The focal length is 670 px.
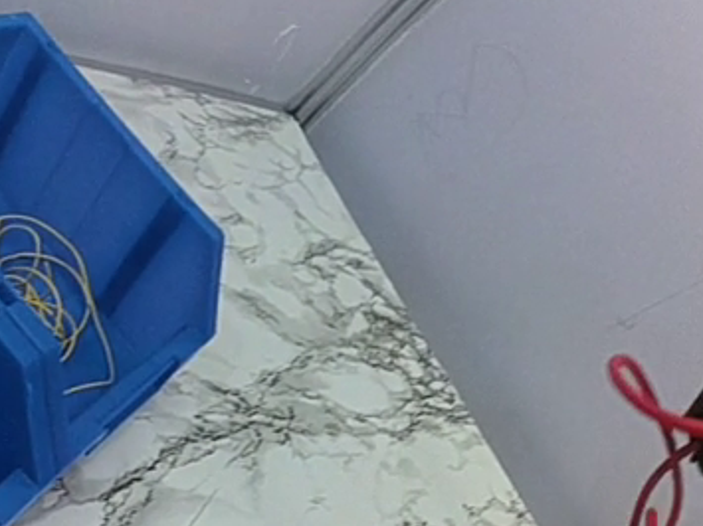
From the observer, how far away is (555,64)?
0.671 m

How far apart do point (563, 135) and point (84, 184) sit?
1.568 feet

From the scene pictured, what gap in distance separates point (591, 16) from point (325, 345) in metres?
0.437

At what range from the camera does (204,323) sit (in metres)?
0.398

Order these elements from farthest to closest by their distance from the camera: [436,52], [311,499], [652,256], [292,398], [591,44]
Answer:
[436,52] → [591,44] → [652,256] → [292,398] → [311,499]

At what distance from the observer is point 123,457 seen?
1.221ft

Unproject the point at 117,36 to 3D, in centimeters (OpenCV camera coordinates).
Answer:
(-23.4, -22.4, 61.4)

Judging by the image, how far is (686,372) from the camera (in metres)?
0.582

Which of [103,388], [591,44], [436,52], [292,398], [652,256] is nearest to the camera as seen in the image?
[103,388]

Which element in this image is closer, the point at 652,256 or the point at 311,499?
the point at 311,499

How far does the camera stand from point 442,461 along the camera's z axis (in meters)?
0.575

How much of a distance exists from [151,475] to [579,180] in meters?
0.496

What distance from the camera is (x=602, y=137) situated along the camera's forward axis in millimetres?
640

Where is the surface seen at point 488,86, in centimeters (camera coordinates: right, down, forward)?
(14.8, -19.9, 71.9)

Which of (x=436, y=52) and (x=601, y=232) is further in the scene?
(x=436, y=52)

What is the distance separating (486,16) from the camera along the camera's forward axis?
0.721 m

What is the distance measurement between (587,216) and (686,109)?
0.150m

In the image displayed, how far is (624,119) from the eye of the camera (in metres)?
0.626

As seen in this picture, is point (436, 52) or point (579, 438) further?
point (436, 52)

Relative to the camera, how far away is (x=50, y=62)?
0.376 m

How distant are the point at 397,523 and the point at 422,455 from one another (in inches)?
3.39

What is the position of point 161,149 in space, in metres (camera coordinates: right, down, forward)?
(-0.173, -0.104, 0.589)

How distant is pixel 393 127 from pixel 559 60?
0.712 feet
